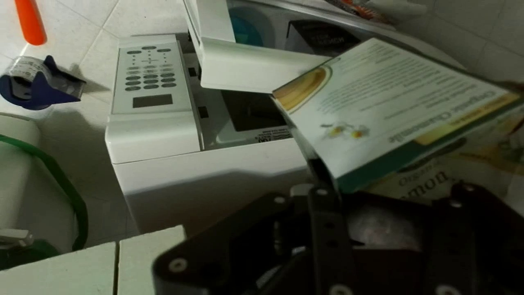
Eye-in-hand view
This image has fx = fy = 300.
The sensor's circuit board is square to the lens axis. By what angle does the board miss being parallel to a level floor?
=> 44 deg.
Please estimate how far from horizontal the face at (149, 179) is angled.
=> 1 deg.
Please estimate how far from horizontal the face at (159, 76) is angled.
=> 89 deg.
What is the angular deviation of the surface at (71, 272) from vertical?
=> 1 deg.
